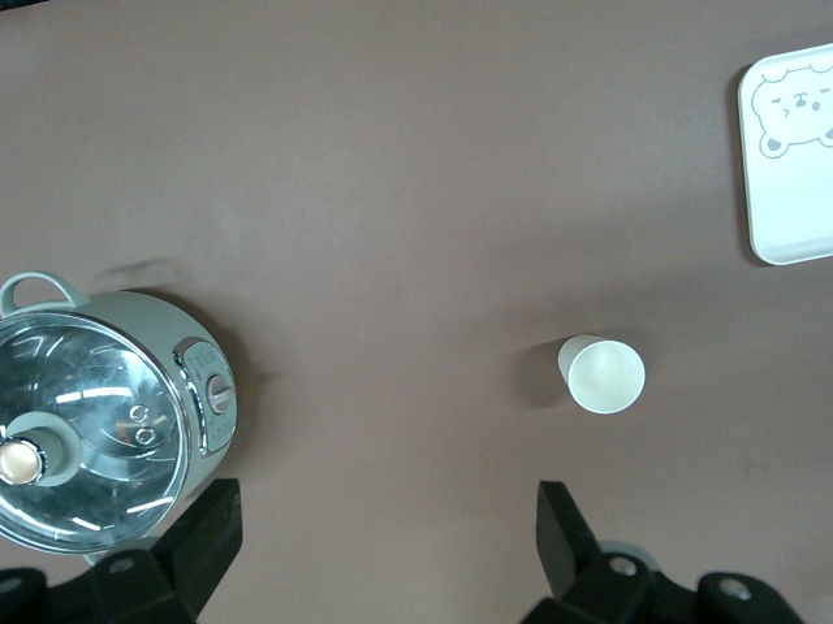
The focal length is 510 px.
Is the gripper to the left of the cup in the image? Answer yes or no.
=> yes
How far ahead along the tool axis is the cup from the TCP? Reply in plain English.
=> 0.364m in the pointing direction.
